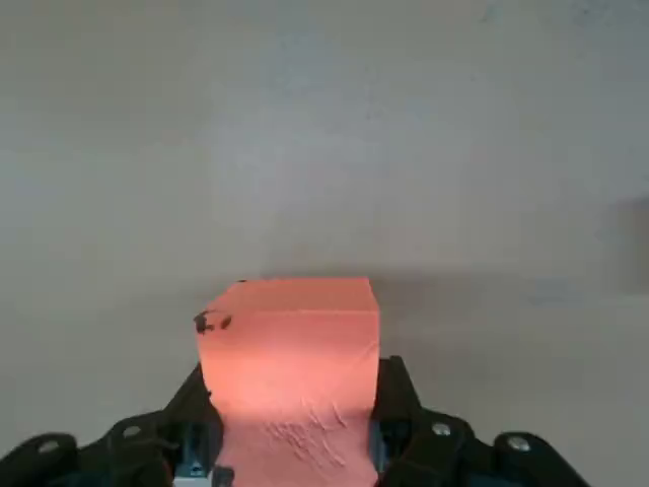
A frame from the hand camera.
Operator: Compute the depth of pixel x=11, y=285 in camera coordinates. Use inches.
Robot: 10 inches.
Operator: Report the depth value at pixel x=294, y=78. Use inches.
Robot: 10 inches.
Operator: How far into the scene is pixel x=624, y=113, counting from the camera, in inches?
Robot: 10 inches.
